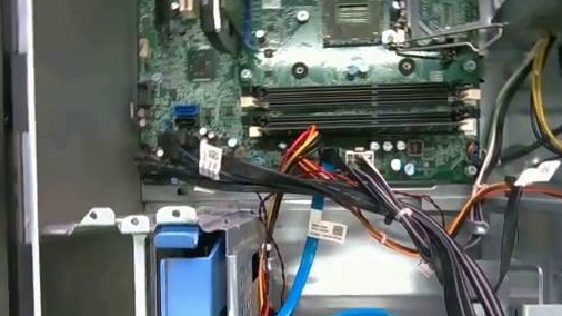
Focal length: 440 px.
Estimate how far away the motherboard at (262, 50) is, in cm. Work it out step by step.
True size ≈ 24.2 cm
Edge pixels: (139, 48), (480, 56)
Size in pixels = √((480 − 139)² + (56 − 48)²) = 341 px
Distance = focal length × true size / size in pixels = 440 × 24.2 / 341 = 31.2 cm
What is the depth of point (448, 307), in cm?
21.5
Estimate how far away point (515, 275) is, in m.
0.244
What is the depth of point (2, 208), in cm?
17.1
